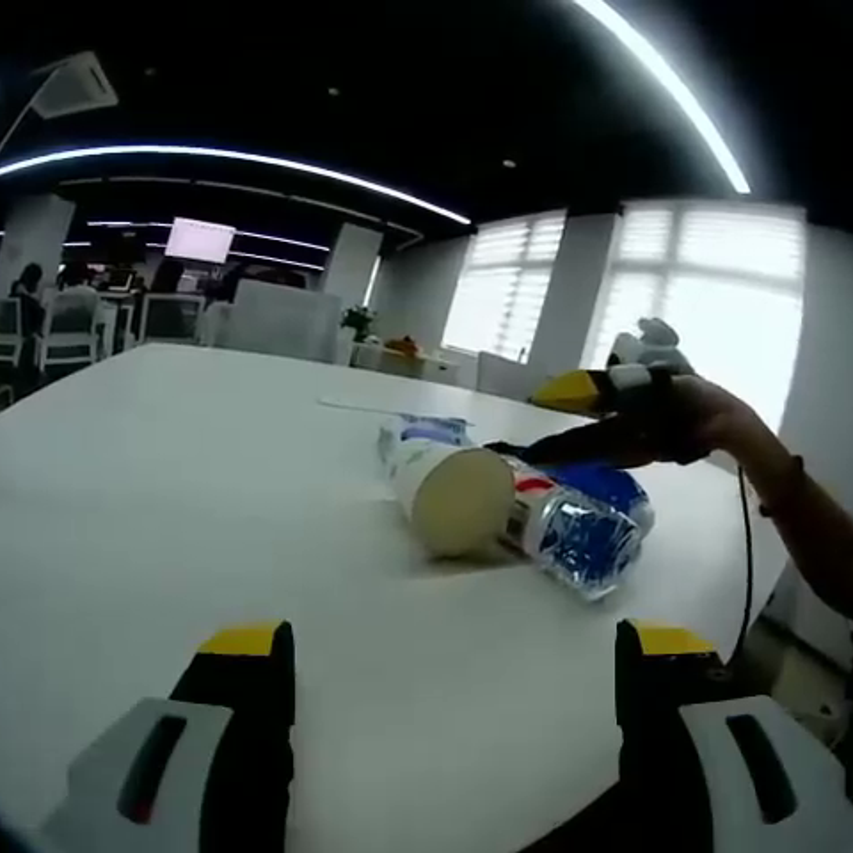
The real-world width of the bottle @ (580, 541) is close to 2.2 in.
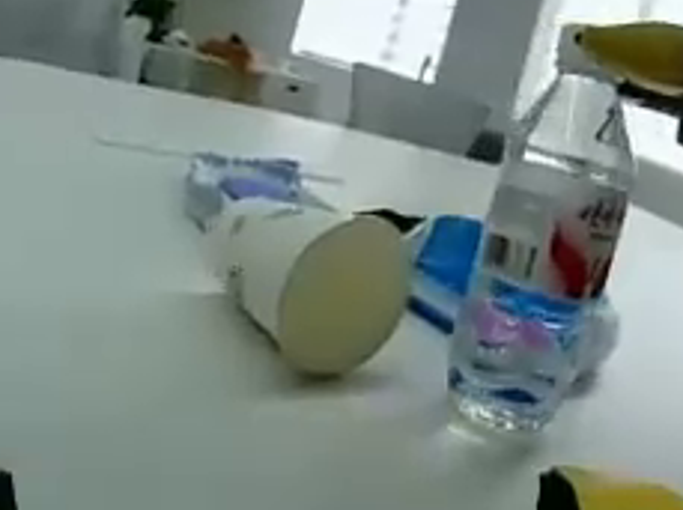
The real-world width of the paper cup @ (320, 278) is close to 3.2 in.
